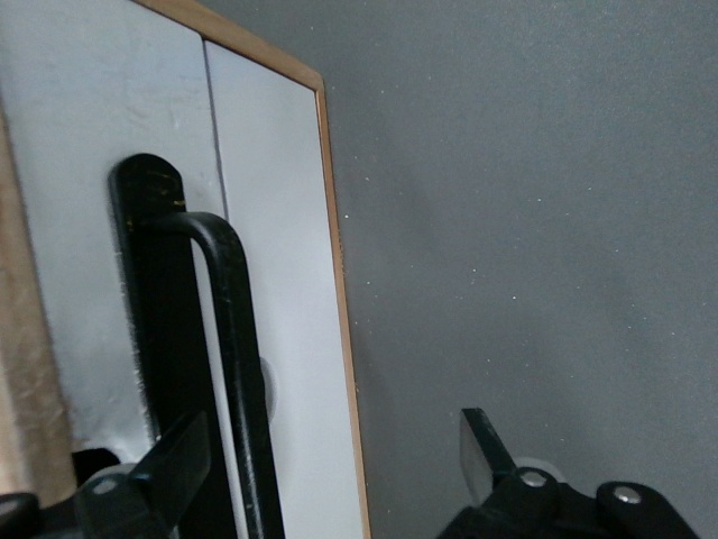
The handle bar seen at x=237, y=336 is how far from the camera? (Unit: cm) No need to be exact.
14 cm
Please report the distance between the lens and the point at x=231, y=506. (Unit: cm) No need to be exact.
17 cm
Please estimate how far the handle bar seen at x=237, y=336 lies from the point at x=656, y=97. (Unit: cm) No need to be exact.
24 cm
Is the point at x=150, y=74 at a shallower depth than the point at x=414, y=198? (Y/N)
Y
Kindly provide the distance between the point at x=438, y=512 and the point at x=553, y=496. (Unit: cm) No need to be exact.
24 cm
When you look at this picture and think about how far things are from the camera, which would you say is nearer, the point at x=553, y=496 or the point at x=656, y=97?
the point at x=553, y=496
